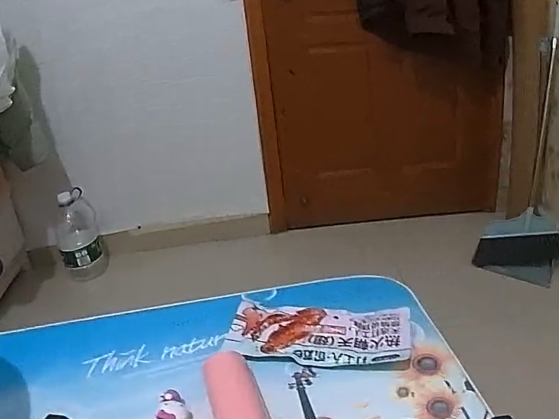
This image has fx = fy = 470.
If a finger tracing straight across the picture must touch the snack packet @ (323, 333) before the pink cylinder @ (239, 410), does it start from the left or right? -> right
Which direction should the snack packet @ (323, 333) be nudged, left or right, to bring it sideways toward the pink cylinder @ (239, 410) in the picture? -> left
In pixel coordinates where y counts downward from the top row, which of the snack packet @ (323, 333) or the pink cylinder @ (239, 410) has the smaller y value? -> the snack packet
